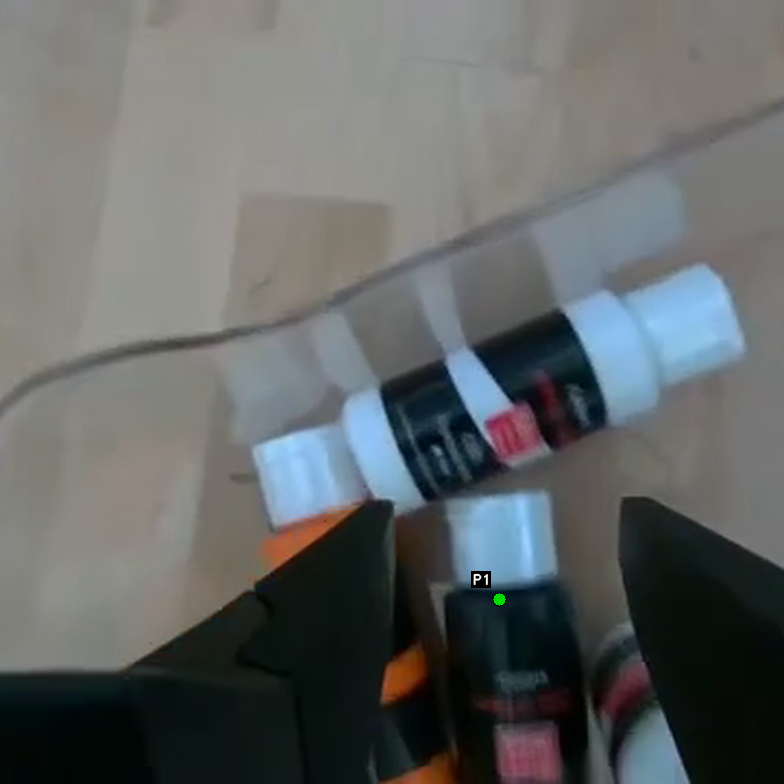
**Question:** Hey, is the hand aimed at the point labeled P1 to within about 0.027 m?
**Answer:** no

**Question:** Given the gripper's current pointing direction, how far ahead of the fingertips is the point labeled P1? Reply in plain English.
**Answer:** The fingertips would come level with the point labeled P1 after a forward move of 0.038 m.

